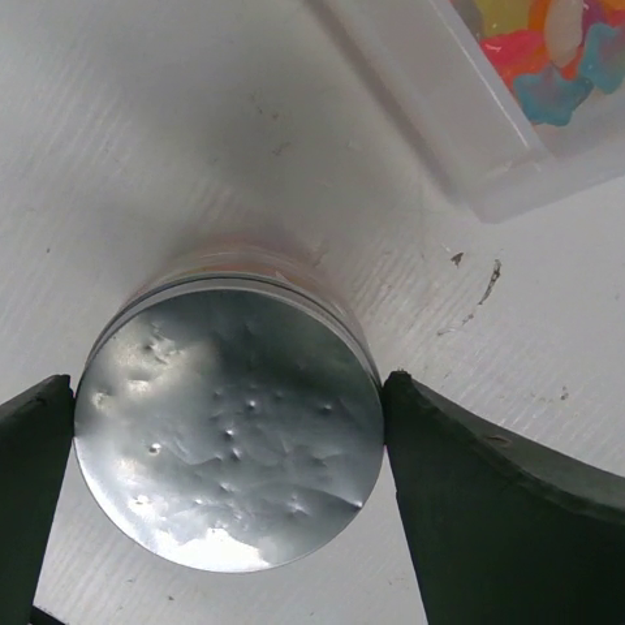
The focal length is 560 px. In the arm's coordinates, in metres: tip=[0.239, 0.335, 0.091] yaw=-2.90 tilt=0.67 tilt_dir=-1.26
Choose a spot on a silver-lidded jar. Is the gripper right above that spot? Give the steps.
Silver-lidded jar: at (225, 456)
Going straight down, the gripper lands at: (227, 384)
Gap right in the picture: about 0.001 m
Gap up in the picture: about -0.015 m
Picture right, in the arm's axes = (cos(yaw), sin(yaw)) = (cos(-2.90), sin(-2.90)) = (-0.971, -0.239)
Picture up, in the arm's axes = (-sin(yaw), cos(yaw)) = (0.239, -0.971)
Move = gap right * picture right + gap up * picture up = 0.001 * (-0.971, -0.239) + (-0.015) * (0.239, -0.971) = (-0.005, 0.014) m
Target = tip + move = (0.239, 0.335) + (-0.005, 0.014) = (0.234, 0.349) m
Length of the move = sqrt((-0.005)^2 + 0.014^2) = 0.015 m
Lined up (within 0.02 m)? 0.015 < 0.02, so yes
